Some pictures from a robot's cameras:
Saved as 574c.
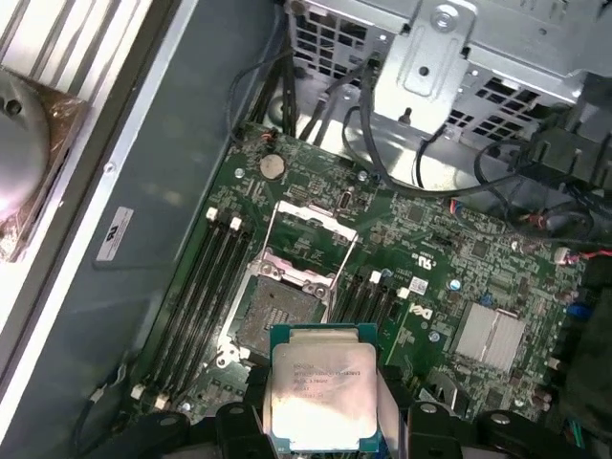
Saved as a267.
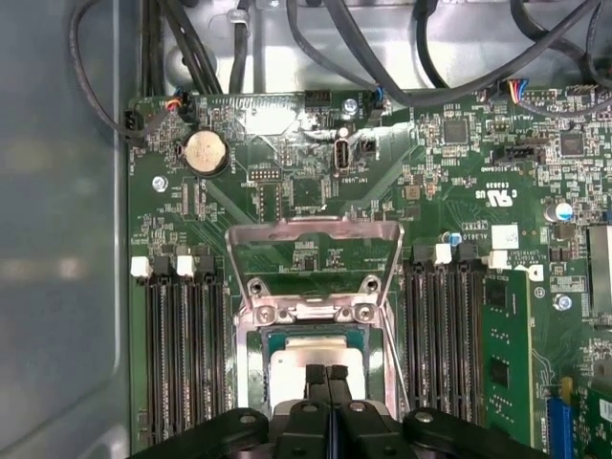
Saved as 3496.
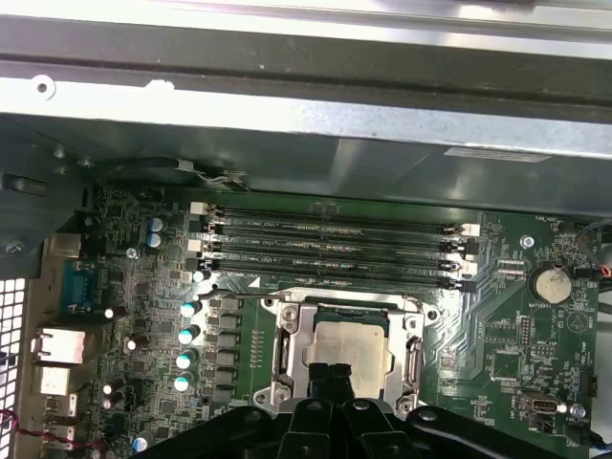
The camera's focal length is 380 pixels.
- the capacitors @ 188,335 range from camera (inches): 8
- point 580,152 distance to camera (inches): 3
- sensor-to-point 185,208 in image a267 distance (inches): 7
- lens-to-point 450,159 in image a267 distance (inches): 7
